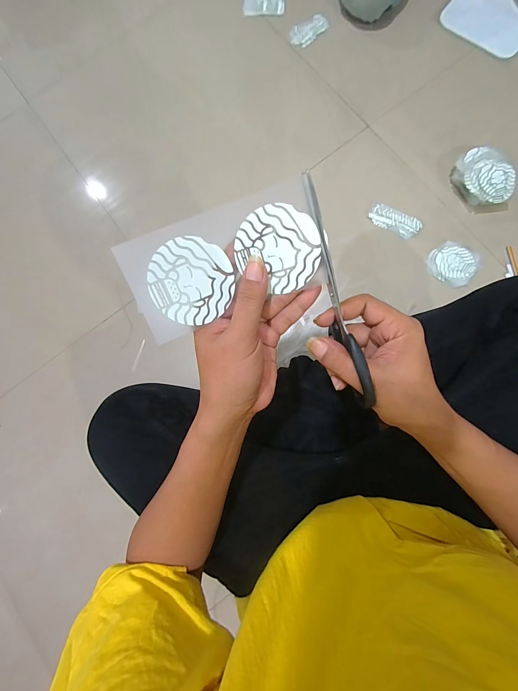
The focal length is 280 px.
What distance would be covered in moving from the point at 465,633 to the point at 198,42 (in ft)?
3.651

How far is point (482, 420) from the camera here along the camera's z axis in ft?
1.079

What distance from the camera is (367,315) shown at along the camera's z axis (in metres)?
0.262

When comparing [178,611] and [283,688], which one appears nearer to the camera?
[283,688]

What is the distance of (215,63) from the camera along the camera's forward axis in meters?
0.684

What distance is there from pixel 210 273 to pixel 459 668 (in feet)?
1.084

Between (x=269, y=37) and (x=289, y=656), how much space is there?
1.090m

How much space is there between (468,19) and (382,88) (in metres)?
0.240

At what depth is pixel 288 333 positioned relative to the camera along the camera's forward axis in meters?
0.592

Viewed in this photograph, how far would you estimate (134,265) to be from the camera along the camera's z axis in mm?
214

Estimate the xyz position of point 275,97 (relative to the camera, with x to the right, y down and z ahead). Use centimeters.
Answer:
(3.8, -58.6, 67.1)

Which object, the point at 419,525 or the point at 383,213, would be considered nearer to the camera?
the point at 419,525

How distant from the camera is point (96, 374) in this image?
2.105ft

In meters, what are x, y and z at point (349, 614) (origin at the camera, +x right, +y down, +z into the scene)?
(0.079, 0.235, 0.248)

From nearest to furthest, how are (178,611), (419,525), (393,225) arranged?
(178,611)
(419,525)
(393,225)

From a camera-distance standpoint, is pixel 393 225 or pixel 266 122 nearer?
pixel 393 225

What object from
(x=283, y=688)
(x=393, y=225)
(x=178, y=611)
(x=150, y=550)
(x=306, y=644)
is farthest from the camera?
(x=393, y=225)

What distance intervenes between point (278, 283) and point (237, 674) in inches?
11.18

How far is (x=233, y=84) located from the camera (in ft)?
2.225

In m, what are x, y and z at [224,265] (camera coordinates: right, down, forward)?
(-0.028, -0.066, 0.233)

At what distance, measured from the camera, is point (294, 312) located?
9.96 inches

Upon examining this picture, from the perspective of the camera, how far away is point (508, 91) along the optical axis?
2.119ft

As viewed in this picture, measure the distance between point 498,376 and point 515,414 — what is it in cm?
4.5
